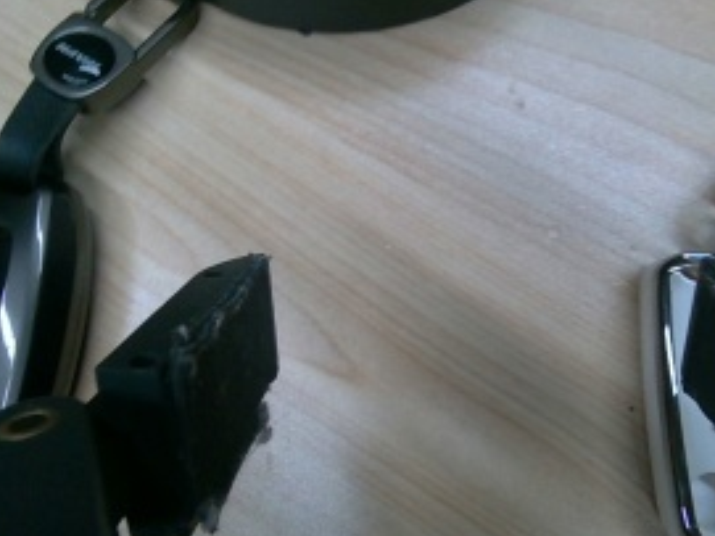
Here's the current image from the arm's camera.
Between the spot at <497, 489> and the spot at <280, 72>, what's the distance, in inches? Somewhere around 4.7 in.
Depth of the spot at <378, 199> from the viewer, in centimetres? Roughly 14.6 cm from the viewpoint.
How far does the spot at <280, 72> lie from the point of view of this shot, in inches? That's 6.1 in.
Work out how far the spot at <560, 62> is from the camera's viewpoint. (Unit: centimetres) About 14.2 cm.
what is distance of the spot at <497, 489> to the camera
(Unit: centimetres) Somewhere near 13.3 cm.
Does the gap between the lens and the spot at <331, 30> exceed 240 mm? No
